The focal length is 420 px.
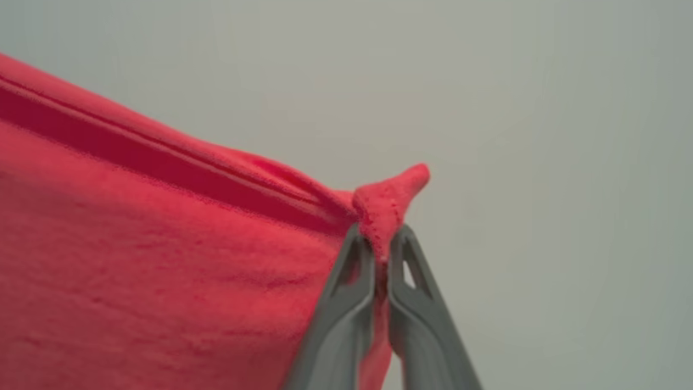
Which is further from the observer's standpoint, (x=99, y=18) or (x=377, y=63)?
(x=99, y=18)

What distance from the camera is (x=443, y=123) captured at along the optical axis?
334 mm

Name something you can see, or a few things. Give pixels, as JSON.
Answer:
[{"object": "garment", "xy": [81, 299]}]

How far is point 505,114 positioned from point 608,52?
123mm

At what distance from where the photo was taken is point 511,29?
0.367m

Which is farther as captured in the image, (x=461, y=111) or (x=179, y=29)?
(x=179, y=29)

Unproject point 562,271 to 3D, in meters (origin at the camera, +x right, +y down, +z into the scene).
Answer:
(0.183, 0.065, 0.343)

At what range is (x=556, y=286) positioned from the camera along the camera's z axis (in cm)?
34.8

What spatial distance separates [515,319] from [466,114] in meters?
0.192

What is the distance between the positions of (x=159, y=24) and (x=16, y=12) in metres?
0.179

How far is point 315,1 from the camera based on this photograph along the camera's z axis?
0.356m

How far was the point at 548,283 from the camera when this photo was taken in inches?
13.77

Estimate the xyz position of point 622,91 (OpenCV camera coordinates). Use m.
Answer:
(0.236, -0.089, 0.343)

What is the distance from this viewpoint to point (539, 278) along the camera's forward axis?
35.1 cm

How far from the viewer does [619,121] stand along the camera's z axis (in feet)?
1.085

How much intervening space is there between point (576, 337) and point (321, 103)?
30.5cm

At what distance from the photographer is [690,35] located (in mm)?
346

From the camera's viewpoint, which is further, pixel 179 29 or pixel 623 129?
pixel 179 29
